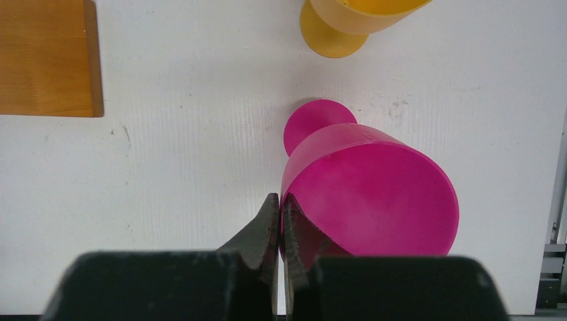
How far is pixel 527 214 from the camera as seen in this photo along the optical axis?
332 millimetres

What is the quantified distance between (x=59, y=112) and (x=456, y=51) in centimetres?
42.6

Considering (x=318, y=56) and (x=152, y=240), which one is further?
(x=152, y=240)

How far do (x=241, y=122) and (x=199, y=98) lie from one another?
5.2cm

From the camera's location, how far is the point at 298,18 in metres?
0.301

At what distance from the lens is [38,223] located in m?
0.349

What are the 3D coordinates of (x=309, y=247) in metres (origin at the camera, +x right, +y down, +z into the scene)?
(0.007, 0.023, 0.079)

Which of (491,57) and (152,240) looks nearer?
(491,57)

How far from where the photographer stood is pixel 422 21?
0.979 ft

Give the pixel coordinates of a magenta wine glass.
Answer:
[375, 194]

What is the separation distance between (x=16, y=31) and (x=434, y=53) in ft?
1.414

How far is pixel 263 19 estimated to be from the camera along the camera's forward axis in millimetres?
302

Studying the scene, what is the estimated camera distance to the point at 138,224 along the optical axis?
34.6 centimetres

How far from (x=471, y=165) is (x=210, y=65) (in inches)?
12.24

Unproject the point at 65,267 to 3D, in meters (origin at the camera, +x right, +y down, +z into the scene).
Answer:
(-0.274, 0.132, 0.359)

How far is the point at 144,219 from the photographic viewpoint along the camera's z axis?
345 millimetres

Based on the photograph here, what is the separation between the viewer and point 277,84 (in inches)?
12.35

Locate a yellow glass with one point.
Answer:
[348, 20]
